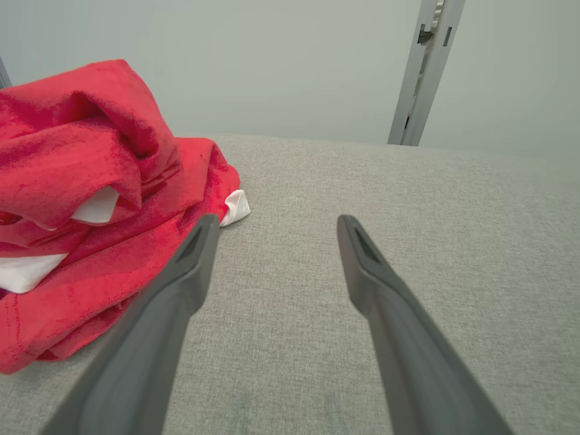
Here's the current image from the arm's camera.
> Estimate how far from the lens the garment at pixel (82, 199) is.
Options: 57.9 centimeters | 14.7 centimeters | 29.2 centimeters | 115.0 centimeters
14.7 centimeters
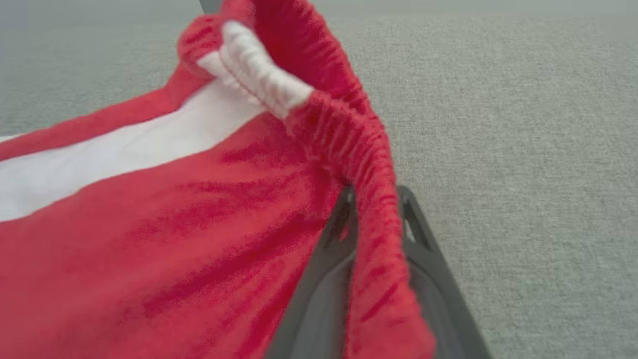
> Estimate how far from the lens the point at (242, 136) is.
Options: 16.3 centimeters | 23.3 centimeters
16.3 centimeters
